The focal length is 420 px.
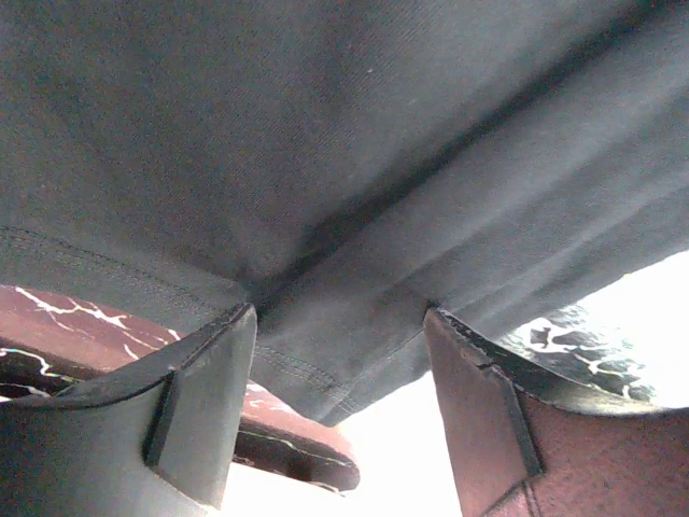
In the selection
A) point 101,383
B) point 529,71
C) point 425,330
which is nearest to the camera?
point 101,383

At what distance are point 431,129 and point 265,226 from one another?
0.06 metres

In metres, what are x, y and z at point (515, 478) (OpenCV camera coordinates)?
(0.030, 0.039, 0.074)

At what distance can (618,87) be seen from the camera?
9.8cm

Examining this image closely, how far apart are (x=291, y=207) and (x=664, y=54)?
100 millimetres

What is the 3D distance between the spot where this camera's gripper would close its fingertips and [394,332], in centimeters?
2.1

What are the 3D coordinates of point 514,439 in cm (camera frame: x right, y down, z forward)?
(3.0, 3.2, 7.5)

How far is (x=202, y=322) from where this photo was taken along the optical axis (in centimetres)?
16.6

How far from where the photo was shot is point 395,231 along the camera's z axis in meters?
0.13

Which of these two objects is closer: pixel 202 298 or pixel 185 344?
pixel 185 344

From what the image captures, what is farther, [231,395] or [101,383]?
[231,395]

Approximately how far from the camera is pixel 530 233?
0.12 metres

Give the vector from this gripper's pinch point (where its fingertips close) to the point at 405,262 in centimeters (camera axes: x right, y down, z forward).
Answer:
(2.1, -1.9, -1.6)

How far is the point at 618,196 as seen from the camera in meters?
0.12

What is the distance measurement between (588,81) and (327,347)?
11.8 centimetres

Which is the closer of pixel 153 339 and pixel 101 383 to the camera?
pixel 101 383

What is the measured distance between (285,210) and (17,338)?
164 millimetres

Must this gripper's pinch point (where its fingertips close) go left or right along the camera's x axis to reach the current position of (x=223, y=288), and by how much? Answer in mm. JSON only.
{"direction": "left", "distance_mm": 43}

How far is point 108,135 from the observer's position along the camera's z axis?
0.386 ft

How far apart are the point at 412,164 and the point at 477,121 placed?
2.0cm

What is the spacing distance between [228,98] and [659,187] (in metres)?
0.12

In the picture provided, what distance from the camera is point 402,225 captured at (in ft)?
0.42

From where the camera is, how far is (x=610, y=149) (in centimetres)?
10.8

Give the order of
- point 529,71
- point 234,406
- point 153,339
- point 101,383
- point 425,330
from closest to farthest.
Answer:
point 101,383 < point 529,71 < point 234,406 < point 425,330 < point 153,339

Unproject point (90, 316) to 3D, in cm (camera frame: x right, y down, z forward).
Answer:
(-11.3, 2.4, 18.5)

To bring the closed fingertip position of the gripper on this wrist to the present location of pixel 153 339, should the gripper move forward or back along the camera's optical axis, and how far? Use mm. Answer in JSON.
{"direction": "forward", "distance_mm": 46}

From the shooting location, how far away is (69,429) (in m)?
0.05
